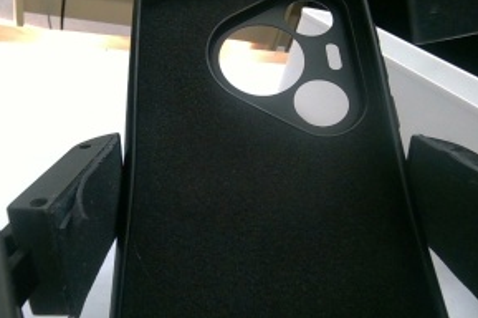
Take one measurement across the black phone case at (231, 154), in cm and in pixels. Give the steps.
Physical size ≈ 7.0 cm
Opposite edges: (125, 154), (402, 155)
Size in the image = sqrt((402 - 125)^2 + (155 - 154)^2) = 277 px
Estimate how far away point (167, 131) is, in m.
0.095
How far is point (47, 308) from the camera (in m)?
0.066
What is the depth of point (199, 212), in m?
0.086
